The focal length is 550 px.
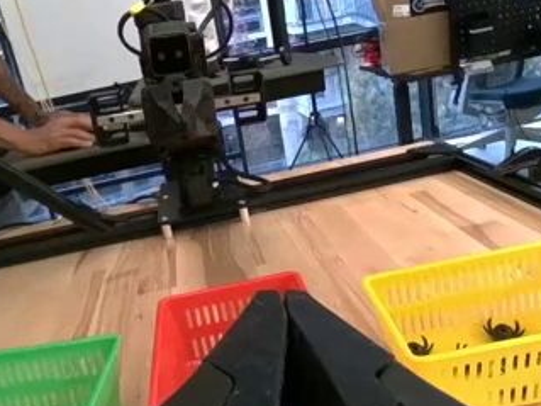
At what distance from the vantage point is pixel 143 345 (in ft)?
1.57

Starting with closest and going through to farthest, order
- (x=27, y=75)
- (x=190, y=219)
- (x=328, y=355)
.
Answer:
(x=328, y=355) → (x=190, y=219) → (x=27, y=75)

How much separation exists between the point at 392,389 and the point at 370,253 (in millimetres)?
526

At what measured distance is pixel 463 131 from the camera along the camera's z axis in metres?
3.68

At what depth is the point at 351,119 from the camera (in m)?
3.50

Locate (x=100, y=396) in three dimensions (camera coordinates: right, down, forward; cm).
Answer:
(-10.6, 12.1, 33.3)

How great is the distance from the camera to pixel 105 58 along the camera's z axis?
3.16m

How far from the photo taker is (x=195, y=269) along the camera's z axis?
62.3 cm

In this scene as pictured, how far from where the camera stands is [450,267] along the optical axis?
413 mm

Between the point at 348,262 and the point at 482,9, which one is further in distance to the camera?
the point at 482,9

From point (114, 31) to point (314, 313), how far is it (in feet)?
10.90

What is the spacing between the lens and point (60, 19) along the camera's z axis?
10.021 feet

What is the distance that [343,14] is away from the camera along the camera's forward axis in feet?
11.98

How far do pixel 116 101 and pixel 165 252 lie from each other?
20.0cm

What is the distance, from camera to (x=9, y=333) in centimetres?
53.9

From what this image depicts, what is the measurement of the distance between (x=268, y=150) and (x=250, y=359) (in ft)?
11.48

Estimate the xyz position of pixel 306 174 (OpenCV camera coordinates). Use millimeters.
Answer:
(53, -43, 849)

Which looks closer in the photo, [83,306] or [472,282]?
[472,282]

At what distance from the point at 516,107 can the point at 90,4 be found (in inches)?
99.20

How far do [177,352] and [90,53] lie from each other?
305.8cm

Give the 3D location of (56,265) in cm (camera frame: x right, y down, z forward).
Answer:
(-28.0, 8.2, 70.0)

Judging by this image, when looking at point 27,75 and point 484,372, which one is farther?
point 27,75

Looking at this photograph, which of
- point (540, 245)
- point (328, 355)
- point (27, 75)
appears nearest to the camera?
point (328, 355)
